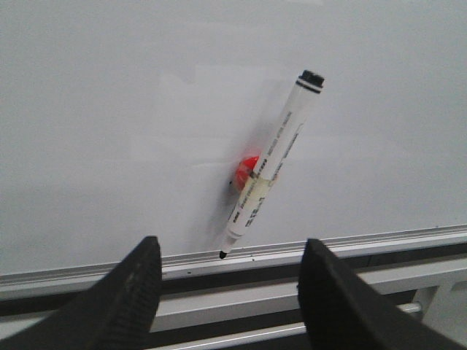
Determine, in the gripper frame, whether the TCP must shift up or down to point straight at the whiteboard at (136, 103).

up

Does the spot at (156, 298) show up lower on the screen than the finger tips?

yes

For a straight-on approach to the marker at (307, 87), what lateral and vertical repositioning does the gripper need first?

4.2 cm right, then 4.0 cm up

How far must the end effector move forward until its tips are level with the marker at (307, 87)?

approx. 10.0 cm

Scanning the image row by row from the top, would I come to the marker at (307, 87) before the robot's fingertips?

yes

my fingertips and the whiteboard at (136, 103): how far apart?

approx. 12.2 cm

